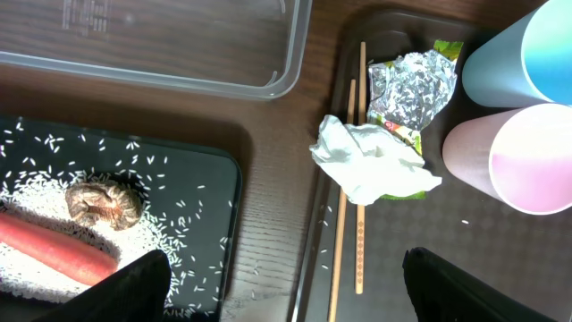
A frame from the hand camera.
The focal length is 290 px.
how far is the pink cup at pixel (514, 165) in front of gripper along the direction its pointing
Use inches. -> Around 5.3 in to go.
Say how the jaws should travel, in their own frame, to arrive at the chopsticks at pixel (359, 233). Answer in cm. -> Shift 6.9 cm right, 11.2 cm down and 14.9 cm forward.
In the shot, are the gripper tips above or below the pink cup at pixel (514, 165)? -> The gripper tips appear below the pink cup at pixel (514, 165) in the shot.
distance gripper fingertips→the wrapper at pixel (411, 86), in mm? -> Roughly 211 mm.
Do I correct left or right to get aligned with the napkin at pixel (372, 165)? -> Looks like right.
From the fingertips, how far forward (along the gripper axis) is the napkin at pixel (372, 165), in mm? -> Still 148 mm.
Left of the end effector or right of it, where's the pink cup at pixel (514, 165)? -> Right.
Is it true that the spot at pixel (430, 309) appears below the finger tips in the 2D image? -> Yes.
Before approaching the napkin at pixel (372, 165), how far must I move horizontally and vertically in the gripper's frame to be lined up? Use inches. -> The in-plane displacement from the gripper axis to the napkin at pixel (372, 165) amounts to 2.8 in right and 1.5 in down.
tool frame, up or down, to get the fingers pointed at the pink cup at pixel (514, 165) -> In the gripper's own frame, the vertical direction toward the pink cup at pixel (514, 165) is down.
